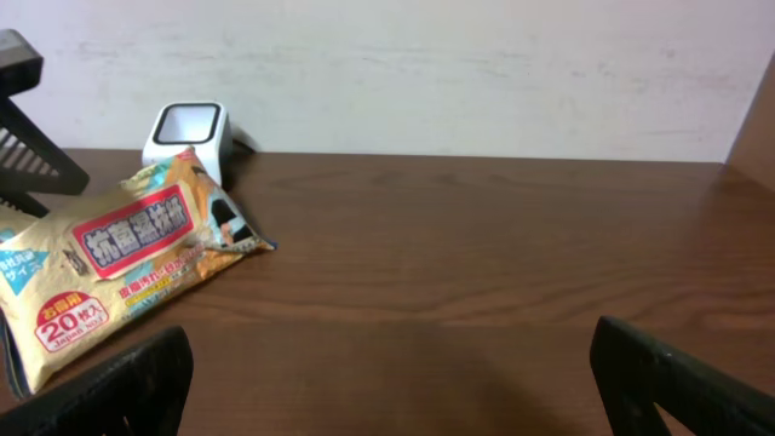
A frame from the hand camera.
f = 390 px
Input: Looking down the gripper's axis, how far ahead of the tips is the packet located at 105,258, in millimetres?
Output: 184
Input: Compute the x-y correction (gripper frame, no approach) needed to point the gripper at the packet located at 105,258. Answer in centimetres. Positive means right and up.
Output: [-21.4, -8.2]
